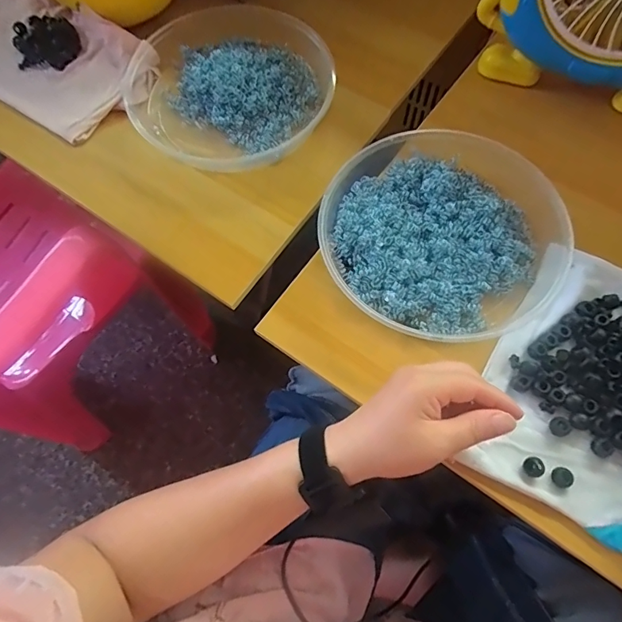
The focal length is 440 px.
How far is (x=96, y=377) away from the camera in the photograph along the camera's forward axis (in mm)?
914

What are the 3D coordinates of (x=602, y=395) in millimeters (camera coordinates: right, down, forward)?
(251, 73, 377)

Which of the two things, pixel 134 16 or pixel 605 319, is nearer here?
pixel 605 319

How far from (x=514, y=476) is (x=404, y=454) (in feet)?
0.36

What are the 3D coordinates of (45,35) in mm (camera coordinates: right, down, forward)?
(-328, -339, 539)

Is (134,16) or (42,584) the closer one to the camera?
(42,584)

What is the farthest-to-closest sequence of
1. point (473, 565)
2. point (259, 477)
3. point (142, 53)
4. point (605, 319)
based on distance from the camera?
point (142, 53) → point (473, 565) → point (605, 319) → point (259, 477)

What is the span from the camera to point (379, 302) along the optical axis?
41.4 centimetres

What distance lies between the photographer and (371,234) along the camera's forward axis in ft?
1.40

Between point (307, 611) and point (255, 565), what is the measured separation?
2.43 inches

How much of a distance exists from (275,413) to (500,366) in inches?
9.73

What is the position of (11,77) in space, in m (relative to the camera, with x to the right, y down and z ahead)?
(-0.361, -0.281, 0.527)

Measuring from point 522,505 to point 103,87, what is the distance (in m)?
0.62

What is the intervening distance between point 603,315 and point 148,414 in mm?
803

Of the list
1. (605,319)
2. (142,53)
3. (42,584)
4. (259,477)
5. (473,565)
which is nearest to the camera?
(42,584)

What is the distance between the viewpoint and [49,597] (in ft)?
0.84

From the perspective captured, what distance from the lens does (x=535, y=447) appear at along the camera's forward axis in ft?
1.21

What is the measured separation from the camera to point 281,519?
35.1 centimetres

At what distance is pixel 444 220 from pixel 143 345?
0.73 meters

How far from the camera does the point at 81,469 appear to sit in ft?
2.80

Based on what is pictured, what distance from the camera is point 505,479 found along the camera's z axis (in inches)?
14.08

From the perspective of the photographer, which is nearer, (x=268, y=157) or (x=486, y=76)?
(x=268, y=157)

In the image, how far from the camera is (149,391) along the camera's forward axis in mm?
912
